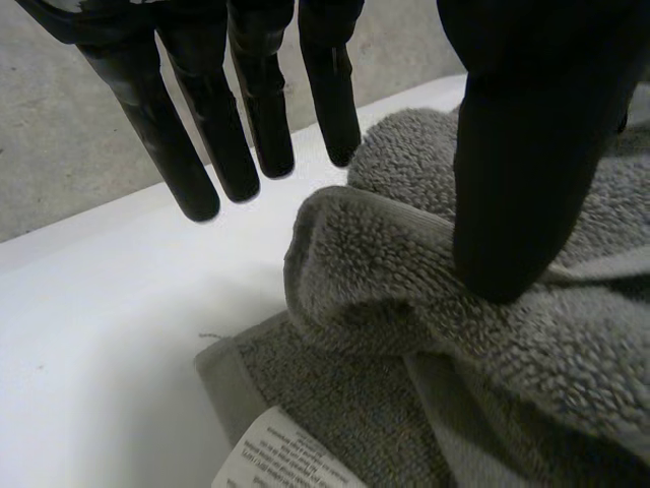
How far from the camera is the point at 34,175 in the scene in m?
0.498

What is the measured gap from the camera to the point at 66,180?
1.706ft

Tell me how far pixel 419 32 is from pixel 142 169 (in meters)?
0.653

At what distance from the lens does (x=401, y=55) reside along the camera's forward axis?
0.840 meters

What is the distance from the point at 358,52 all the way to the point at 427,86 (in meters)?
0.188

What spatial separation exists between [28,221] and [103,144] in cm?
13.5

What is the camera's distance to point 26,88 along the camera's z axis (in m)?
0.475

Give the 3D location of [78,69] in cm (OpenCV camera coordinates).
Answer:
(-31.5, -22.6, 50.2)

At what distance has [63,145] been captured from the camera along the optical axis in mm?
510

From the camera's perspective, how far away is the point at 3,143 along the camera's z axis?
473 mm

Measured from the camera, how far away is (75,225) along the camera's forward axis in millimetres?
487

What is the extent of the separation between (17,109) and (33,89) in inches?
1.16

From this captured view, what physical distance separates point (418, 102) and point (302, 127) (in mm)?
231

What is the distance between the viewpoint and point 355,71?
0.775 meters

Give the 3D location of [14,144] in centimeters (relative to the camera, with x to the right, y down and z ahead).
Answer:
(-37.8, -12.5, 48.0)

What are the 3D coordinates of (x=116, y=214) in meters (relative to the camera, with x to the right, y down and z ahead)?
(-0.258, -0.041, 0.487)

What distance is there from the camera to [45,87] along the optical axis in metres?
0.486
